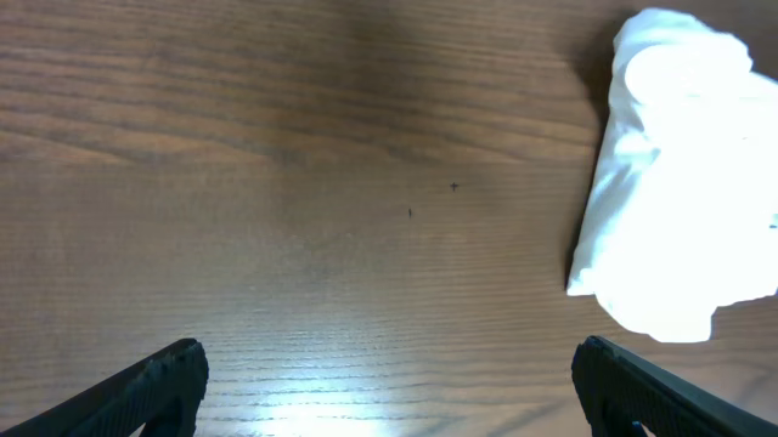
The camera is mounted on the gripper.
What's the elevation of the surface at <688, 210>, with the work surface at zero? 1.5 inches
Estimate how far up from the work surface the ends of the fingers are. 6.9 inches
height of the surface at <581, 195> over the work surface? 0.0 inches
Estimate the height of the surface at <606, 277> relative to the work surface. 1.1 inches
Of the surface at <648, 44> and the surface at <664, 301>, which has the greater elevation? The surface at <648, 44>
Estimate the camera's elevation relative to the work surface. 10.6 inches
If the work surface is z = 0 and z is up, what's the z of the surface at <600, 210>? 0.8 inches
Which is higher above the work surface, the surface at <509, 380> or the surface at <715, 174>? The surface at <715, 174>
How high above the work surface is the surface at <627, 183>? 1.4 inches
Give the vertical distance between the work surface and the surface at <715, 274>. 1.8 inches
